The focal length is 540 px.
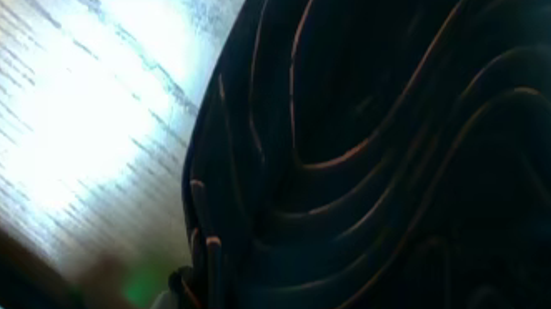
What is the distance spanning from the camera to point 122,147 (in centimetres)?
23.6

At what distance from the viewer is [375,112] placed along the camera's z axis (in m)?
0.216

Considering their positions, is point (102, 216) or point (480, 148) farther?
point (102, 216)

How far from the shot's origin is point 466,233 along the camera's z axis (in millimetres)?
242

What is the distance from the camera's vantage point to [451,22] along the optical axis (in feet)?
0.700

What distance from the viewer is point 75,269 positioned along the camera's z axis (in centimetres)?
26.6

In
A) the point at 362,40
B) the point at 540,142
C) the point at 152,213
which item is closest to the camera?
the point at 362,40

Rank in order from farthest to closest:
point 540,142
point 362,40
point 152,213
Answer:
point 152,213, point 540,142, point 362,40

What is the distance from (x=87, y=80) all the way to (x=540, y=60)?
18.0 centimetres

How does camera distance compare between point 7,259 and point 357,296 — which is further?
point 7,259

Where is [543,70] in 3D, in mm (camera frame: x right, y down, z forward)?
(101, -32, 219)

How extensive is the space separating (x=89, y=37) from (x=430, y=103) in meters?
0.140

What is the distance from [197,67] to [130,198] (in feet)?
0.237

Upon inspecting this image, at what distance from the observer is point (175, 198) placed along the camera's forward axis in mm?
245

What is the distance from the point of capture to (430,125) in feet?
0.734

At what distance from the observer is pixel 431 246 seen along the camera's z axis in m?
0.242

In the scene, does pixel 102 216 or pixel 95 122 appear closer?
pixel 95 122

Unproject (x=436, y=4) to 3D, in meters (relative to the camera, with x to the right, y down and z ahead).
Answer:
(0.060, -0.057, 0.210)

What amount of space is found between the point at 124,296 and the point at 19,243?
60 millimetres

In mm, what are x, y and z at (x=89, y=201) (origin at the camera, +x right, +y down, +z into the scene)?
(-89, 23, 249)

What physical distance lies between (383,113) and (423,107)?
0.054 feet

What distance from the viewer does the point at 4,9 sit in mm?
211

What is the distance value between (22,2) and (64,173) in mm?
80
